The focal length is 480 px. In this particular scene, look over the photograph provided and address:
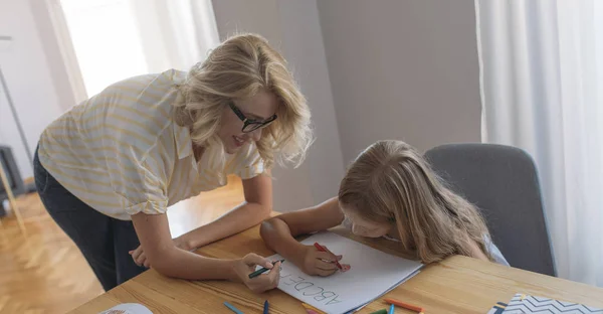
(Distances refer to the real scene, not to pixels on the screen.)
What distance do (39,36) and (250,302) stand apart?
15.7ft

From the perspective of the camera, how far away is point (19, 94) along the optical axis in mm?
4691

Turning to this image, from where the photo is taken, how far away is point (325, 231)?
121 cm

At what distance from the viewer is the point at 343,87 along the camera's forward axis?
235 cm

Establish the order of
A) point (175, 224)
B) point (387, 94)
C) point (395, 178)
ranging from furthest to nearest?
point (175, 224), point (387, 94), point (395, 178)

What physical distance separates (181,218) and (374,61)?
6.17ft

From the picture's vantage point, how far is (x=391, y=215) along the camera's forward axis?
1003 millimetres

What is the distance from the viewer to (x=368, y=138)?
2.34 meters

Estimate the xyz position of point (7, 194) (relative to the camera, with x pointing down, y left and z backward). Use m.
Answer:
(0.30, 2.38, -3.86)

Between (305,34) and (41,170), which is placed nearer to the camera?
(41,170)

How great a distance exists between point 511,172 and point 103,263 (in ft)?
3.94

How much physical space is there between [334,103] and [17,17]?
3.80 m

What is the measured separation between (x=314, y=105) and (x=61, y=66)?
3.49 metres

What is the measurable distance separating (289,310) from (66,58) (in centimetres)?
449

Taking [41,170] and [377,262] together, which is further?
[41,170]

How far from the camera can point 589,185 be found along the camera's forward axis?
1583 mm

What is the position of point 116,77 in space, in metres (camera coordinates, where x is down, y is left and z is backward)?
(-0.71, 1.67, -4.30)

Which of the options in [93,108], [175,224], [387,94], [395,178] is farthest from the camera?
[175,224]

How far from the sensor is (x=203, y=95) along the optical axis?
1.07 meters

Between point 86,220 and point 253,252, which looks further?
point 86,220

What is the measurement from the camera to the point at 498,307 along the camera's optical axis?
778 mm

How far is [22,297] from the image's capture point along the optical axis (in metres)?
2.61

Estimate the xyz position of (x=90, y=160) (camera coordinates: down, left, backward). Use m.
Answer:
(0.01, 0.58, -1.32)
